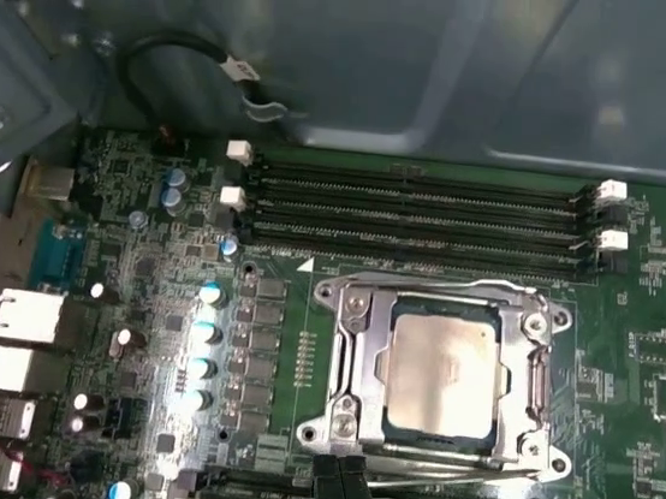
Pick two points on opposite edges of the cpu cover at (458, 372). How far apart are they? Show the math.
Physical size ~ 8.2 cm
Endpoints: (332, 357), (550, 383)
Apparent size = sqrt((550 - 332)**2 + (383 - 357)**2) = 220 px
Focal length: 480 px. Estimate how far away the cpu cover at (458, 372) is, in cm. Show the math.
Distance = focal length * physical size / apparent size = 480 * 8.2 / 220 = 17.9 cm
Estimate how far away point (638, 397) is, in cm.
18.2
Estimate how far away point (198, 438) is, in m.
0.181
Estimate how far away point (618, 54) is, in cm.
13.8
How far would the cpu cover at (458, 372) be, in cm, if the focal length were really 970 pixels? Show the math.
Distance = focal length * physical size / apparent size = 970 * 8.2 / 220 = 36.2 cm
